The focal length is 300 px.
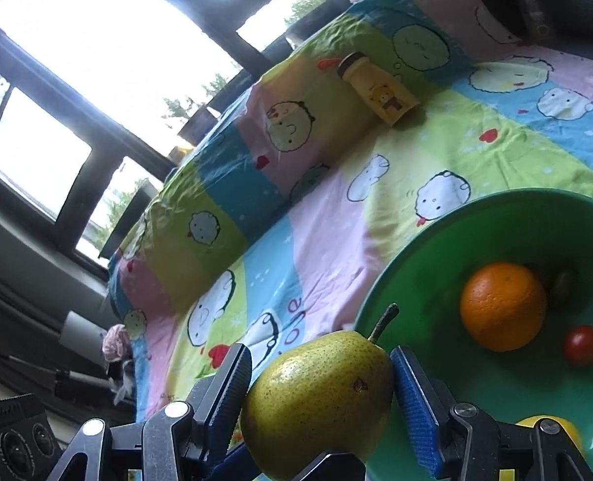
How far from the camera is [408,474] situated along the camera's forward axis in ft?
0.403

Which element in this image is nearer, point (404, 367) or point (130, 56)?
point (404, 367)

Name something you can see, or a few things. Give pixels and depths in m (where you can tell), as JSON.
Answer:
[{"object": "pear", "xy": [318, 399], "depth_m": 0.088}, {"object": "lemon", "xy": [571, 431]}, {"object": "cherry tomato", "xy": [582, 345]}]

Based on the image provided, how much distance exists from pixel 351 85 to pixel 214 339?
0.487 m

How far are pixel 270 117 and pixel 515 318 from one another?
1.612ft

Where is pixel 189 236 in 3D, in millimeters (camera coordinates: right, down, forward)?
(-232, -13, 635)

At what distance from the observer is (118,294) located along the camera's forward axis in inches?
27.53

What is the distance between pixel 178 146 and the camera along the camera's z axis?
1.268 metres

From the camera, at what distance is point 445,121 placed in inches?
14.62

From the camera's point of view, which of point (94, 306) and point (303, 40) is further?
point (94, 306)

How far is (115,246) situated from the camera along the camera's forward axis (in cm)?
133.9

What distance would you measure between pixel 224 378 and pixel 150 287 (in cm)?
67.8

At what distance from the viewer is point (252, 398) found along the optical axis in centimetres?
9.6

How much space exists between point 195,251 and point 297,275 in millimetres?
330

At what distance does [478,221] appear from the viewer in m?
0.184

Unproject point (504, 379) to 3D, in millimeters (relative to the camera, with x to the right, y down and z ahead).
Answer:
(143, 93, 157)

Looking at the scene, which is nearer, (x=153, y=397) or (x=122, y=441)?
(x=122, y=441)

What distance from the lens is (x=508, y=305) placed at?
151 millimetres
